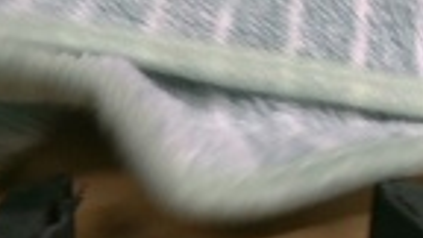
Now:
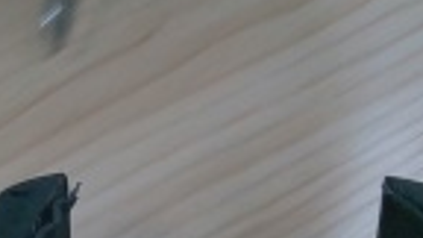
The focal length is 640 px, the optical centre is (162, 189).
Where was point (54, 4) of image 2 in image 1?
out of view
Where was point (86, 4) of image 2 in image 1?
out of view
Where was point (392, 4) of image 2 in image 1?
out of view
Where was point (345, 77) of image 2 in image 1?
out of view
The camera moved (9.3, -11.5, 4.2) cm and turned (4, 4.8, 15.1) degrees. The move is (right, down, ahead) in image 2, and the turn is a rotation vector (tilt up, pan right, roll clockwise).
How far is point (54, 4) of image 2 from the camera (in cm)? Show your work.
Same point in image 1: out of view, so can't triangulate
Depth ≈ 20.1 cm
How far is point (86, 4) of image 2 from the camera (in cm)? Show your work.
Same point in image 1: out of view, so can't triangulate
Depth ≈ 20.0 cm
